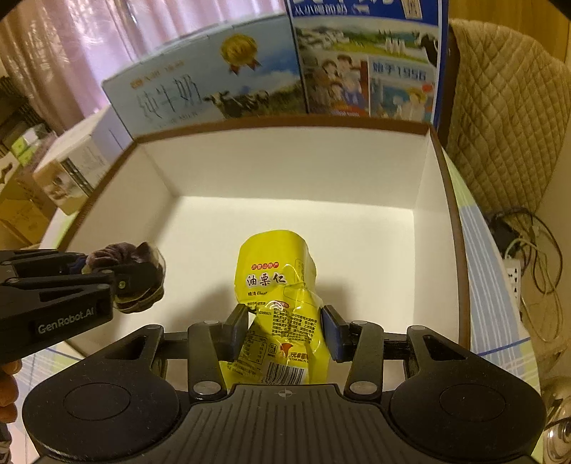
Based on this photo, what's the distance between the spot at pixel (94, 402) and the spot at pixel (335, 265)?
a. 24.3 centimetres
b. 8.6 centimetres
c. 14.5 centimetres
d. 5.2 centimetres
a
which one is more distant the spot at pixel (143, 53) or the spot at pixel (266, 310)
a. the spot at pixel (143, 53)
b. the spot at pixel (266, 310)
a
The spot at pixel (288, 95) and the spot at pixel (105, 388): which one is nearer to the camera?
a. the spot at pixel (105, 388)
b. the spot at pixel (288, 95)
a
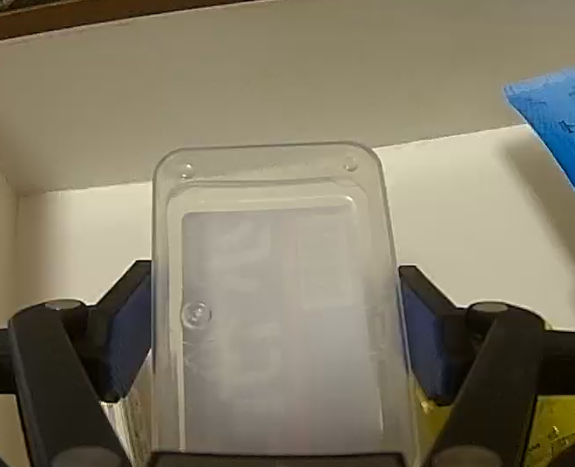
Based on this photo, what's the distance between the spot at pixel (57, 149) and the spot at pixel (188, 231)?
a. 17.1 centimetres
b. 5.1 centimetres
c. 9.4 centimetres
d. 31.3 centimetres
a
which one is more distant the spot at pixel (3, 51) or the spot at pixel (485, 103)
a. the spot at pixel (485, 103)
b. the spot at pixel (3, 51)
a
The spot at pixel (57, 149) and the spot at pixel (82, 419): which one is nearer to the camera?
a. the spot at pixel (82, 419)
b. the spot at pixel (57, 149)
a
